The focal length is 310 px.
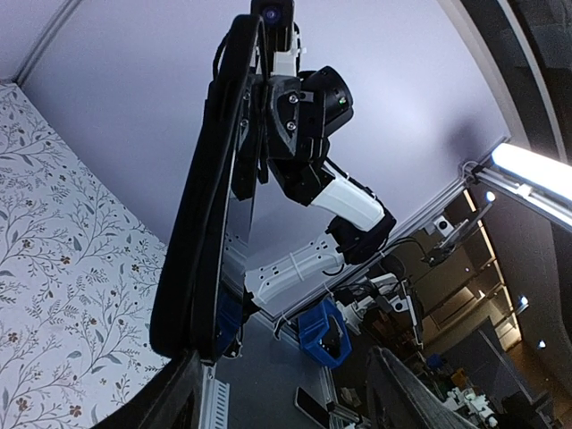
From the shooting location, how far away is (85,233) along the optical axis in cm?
49.6

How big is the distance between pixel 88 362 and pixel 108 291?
0.487ft

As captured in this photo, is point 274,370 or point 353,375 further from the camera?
point 353,375

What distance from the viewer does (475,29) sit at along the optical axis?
170.8cm

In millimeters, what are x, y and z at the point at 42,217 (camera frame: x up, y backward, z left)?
(-13, -420, 423)

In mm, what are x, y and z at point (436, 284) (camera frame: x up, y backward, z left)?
(-1138, -4181, -2349)

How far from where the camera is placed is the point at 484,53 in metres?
1.781

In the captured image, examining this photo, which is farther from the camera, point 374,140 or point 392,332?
point 392,332

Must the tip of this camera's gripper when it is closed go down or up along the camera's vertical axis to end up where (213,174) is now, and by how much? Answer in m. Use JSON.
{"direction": "up", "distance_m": 0.064}

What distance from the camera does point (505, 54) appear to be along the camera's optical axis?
1.800 m

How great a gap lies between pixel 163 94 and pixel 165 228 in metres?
0.335

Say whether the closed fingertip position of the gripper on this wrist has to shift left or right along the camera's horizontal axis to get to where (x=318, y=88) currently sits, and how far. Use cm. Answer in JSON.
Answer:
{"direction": "right", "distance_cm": 3.8}

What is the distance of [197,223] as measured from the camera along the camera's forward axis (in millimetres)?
100

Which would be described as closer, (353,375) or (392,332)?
(353,375)

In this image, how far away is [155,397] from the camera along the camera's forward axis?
0.062 metres

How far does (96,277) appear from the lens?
0.457 metres

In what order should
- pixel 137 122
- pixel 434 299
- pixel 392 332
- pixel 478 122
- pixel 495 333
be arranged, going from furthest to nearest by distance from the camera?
pixel 392 332
pixel 434 299
pixel 495 333
pixel 478 122
pixel 137 122

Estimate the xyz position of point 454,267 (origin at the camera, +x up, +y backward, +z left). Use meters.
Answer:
(-0.870, -4.082, -2.599)

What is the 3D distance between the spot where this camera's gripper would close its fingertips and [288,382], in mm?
733

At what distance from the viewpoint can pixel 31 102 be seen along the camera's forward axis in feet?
1.913

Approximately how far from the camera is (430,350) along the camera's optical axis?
4213mm

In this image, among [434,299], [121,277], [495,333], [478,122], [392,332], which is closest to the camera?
[121,277]

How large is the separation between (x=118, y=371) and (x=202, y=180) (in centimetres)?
42.5

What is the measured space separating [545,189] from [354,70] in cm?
49.3

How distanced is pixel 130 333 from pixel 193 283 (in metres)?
0.454

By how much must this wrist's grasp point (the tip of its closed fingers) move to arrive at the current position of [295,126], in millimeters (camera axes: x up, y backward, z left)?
(115, -128, -9)

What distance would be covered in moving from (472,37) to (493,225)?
2859 mm
